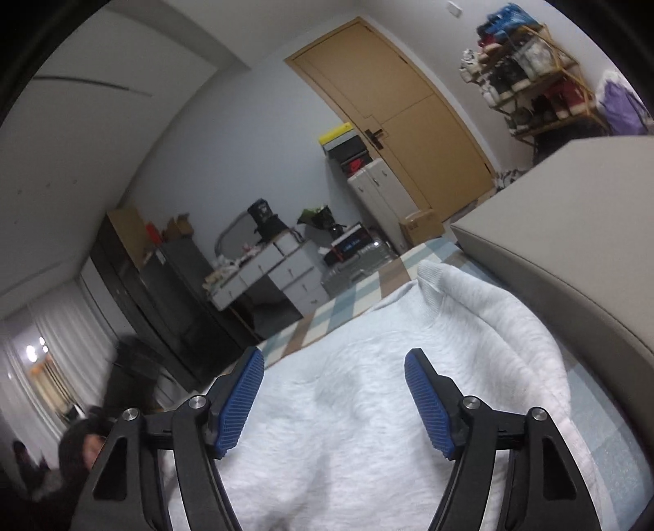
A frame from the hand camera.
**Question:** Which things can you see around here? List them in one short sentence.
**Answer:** I can see a white cloth on a checked bedspread, a wooden door, a rack of shoes, a white desk with drawers, a dark cabinet, boxes and curtains.

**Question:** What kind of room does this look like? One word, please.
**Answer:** Bedroom

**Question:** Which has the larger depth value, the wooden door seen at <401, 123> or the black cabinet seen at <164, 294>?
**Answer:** I'd go with the black cabinet.

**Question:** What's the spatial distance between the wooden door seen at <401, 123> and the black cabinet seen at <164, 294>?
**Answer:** Approximately 2.78m.

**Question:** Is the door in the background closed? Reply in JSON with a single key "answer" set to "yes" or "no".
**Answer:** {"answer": "yes"}

